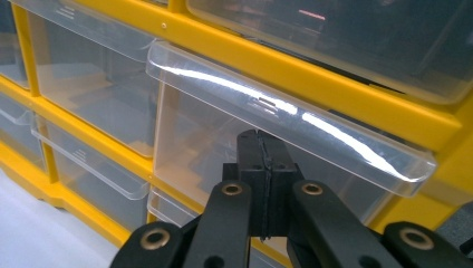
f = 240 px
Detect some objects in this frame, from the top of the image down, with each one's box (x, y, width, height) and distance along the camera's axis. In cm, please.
- yellow drawer cabinet: [0, 0, 473, 246], 7.9 cm
- clear plastic drawer: [13, 0, 145, 157], 15.0 cm
- clear plastic drawer: [187, 0, 286, 103], 7.9 cm
- clear plastic drawer: [147, 41, 289, 178], 12.3 cm
- clear plastic drawer: [0, 93, 46, 77], 19.4 cm
- clear plastic drawer: [32, 116, 117, 115], 19.6 cm

